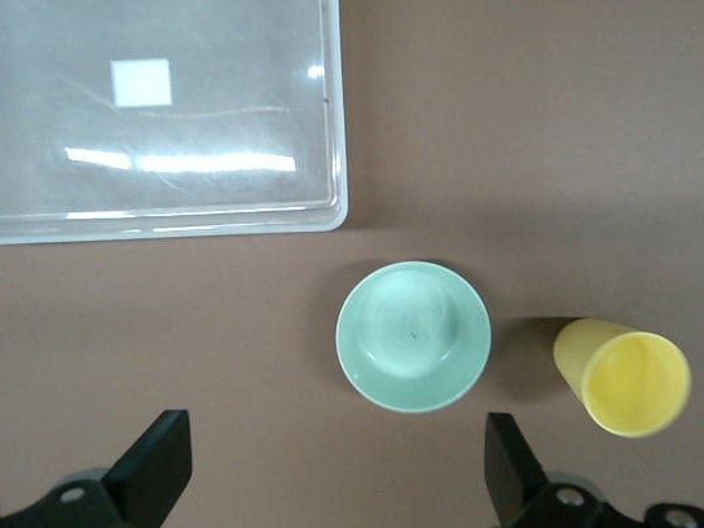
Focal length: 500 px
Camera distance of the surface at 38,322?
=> 434 mm
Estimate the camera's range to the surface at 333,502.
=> 454 mm
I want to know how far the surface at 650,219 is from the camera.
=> 414 mm
